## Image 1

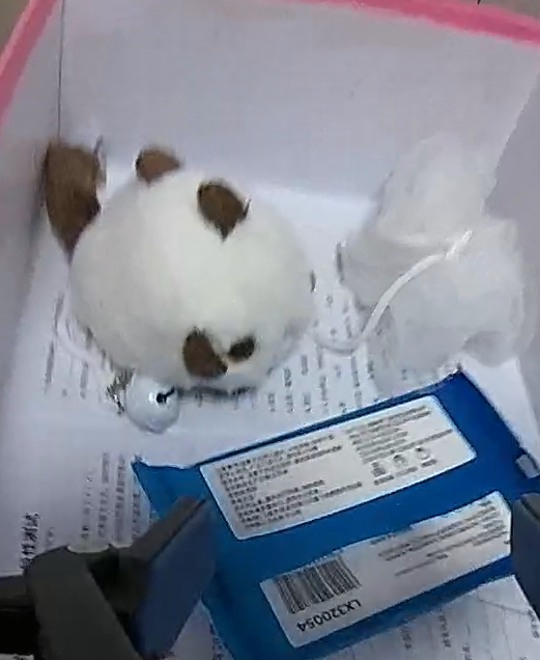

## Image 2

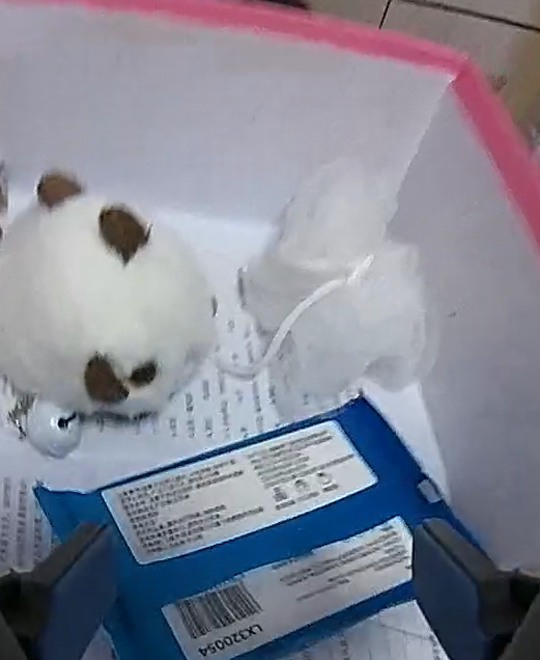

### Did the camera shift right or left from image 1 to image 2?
Right.

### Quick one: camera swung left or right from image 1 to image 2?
Right.

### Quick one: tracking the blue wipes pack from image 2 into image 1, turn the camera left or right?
Right.

